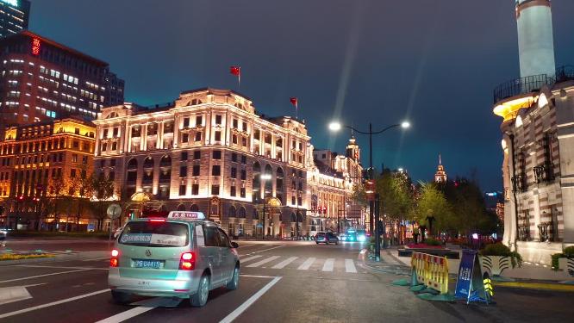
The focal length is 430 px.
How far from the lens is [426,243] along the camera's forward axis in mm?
30453

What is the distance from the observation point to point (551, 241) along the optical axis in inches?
889

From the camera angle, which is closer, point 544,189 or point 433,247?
point 544,189

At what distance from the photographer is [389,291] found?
12.7 meters

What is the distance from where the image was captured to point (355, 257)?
92.7 ft

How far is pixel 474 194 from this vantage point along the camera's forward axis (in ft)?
202

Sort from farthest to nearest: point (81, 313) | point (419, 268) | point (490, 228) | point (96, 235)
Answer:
1. point (490, 228)
2. point (96, 235)
3. point (419, 268)
4. point (81, 313)

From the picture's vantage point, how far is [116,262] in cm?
923

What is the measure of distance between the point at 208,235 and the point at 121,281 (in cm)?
220

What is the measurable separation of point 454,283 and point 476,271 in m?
4.33

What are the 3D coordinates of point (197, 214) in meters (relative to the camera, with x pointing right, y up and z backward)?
(-2.30, -1.35, -11.15)

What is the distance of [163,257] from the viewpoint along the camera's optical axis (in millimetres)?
9016

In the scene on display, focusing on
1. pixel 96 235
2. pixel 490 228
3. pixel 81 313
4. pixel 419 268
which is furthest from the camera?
pixel 490 228

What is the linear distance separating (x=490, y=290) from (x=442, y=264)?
1310 millimetres

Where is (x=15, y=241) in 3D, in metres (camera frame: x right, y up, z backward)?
(-28.14, -8.32, -44.97)

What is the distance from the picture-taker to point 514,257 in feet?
60.2

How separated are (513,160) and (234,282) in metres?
25.1

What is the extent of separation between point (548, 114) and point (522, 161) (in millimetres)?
6724

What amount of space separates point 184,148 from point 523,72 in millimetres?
60561

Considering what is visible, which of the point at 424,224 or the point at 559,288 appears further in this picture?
the point at 424,224

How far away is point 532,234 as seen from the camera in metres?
26.4

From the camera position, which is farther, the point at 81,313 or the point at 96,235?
the point at 96,235

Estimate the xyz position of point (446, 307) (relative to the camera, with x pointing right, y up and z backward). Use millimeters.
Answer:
(3786, -3449, -10258)
